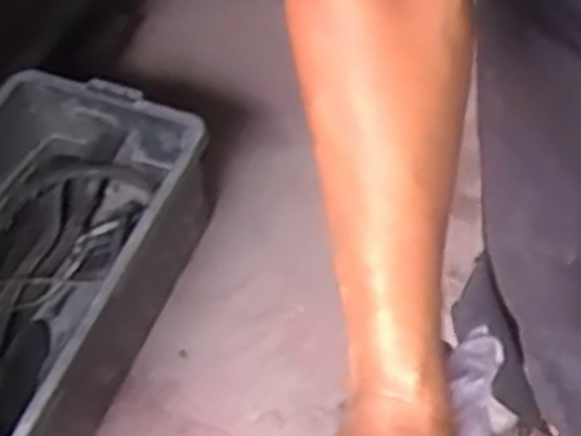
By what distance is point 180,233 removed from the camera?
1310mm

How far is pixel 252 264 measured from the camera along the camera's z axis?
1375mm

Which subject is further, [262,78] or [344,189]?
[262,78]

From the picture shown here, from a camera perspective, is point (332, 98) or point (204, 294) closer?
point (332, 98)

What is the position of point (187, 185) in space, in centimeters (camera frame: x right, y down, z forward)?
(-13.2, -4.5, 122.9)

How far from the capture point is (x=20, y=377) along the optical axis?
4.226 feet

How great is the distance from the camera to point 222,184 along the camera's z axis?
1446 mm

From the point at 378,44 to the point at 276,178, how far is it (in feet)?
3.330

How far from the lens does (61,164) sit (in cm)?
139.5

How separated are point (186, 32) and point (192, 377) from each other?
0.625 metres

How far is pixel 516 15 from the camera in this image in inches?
21.04

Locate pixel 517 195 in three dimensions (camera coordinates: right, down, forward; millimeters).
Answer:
(177, -18, 687)

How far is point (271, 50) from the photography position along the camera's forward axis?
5.278 ft

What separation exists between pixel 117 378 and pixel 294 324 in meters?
0.247

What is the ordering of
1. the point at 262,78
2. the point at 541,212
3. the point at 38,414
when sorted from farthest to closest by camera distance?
1. the point at 262,78
2. the point at 38,414
3. the point at 541,212

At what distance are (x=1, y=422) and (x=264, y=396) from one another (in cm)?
33.4

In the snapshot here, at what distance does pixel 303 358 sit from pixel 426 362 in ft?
2.942

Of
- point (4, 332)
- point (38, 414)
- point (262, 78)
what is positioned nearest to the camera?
point (38, 414)

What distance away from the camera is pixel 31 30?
1505mm

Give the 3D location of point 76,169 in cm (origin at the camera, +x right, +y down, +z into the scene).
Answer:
(-31.5, -7.6, 140.4)

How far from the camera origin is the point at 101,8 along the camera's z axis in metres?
1.476

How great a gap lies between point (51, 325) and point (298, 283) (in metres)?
0.350
